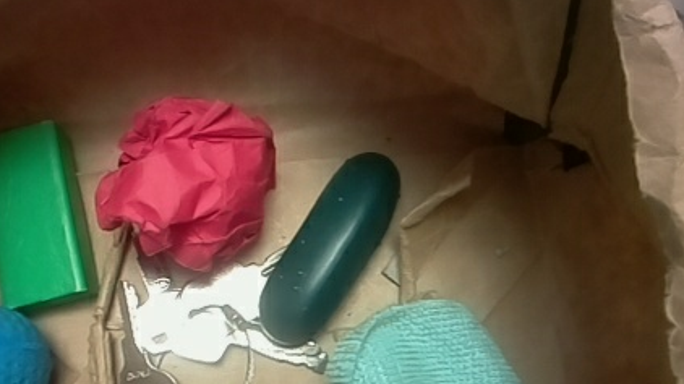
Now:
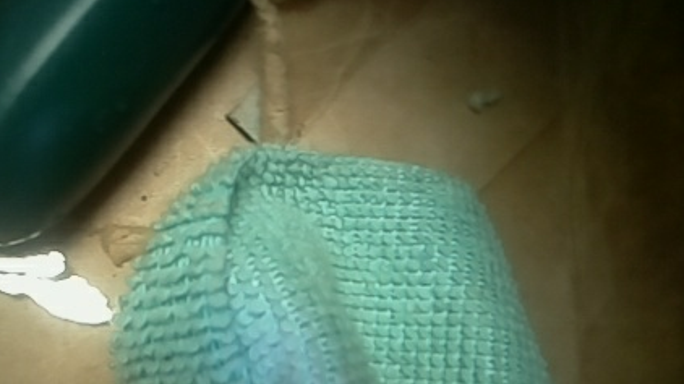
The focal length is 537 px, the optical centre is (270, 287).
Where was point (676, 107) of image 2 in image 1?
[595, 247]
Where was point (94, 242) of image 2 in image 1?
[330, 336]
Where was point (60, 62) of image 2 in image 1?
[331, 273]
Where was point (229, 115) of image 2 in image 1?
[383, 272]
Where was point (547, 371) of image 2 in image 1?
[549, 377]
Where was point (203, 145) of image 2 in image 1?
[372, 286]
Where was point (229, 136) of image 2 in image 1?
[383, 282]
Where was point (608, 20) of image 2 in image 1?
[559, 206]
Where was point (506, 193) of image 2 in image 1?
[518, 294]
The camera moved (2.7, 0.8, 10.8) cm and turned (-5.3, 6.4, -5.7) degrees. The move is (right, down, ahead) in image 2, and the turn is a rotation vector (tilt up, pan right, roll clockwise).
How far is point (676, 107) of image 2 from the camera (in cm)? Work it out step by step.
In image 1: (595, 247)
Lens distortion: too large to triangulate
Depth by eye ~ 8.1 cm
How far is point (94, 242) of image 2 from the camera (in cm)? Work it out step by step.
In image 1: (330, 336)
Lens distortion: small
With the camera's turn undone = (330, 336) rotated by (5.3, -6.4, 5.7) degrees = (267, 289)
Shift in x = 267 - 94 = 173 px
Pixels from centre = 267 - 270 = -3 px
Depth = (focal length * move right - pixels from centre * move ahead) / shift = (537 * 2.7 - (-3) * 10.8) / 173 = (1449.9 - (-32.4)) / 173 = 1482.3 / 173 = 8.6 cm
